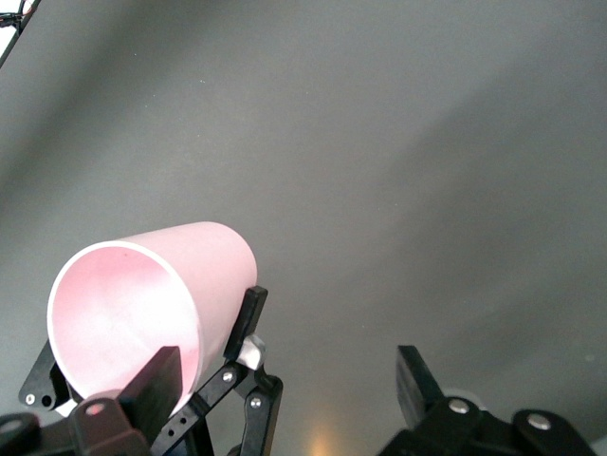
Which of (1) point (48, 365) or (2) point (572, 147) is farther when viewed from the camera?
(2) point (572, 147)

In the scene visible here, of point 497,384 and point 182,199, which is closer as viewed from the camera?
point 182,199

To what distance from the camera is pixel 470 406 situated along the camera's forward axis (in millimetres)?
105

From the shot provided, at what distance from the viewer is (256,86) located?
0.546m

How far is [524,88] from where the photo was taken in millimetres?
499

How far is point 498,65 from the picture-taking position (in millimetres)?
493

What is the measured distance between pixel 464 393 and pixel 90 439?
734 millimetres

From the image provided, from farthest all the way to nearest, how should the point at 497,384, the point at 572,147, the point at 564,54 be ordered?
the point at 497,384 → the point at 572,147 → the point at 564,54

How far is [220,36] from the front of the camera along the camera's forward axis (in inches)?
20.77

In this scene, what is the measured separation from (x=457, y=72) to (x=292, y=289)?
0.428 meters

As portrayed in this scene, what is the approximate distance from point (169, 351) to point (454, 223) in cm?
52.3

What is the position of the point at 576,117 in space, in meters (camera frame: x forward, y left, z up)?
(0.503, -0.374, 0.155)

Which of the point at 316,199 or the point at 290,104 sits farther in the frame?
the point at 316,199

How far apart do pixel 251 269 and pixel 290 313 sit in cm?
47.0

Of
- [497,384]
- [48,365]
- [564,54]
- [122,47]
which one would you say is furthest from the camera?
[497,384]

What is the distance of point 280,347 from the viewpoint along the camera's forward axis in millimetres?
707

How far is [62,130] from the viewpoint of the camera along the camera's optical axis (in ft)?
2.005

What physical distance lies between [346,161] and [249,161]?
0.504 feet

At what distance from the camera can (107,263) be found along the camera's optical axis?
19.1 centimetres

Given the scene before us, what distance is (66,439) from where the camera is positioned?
0.330 ft

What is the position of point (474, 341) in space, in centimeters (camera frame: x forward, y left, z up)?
(64.4, -29.8, -19.8)

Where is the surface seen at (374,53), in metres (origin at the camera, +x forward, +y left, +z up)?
(0.509, -0.095, 0.245)

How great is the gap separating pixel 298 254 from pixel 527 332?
416 mm
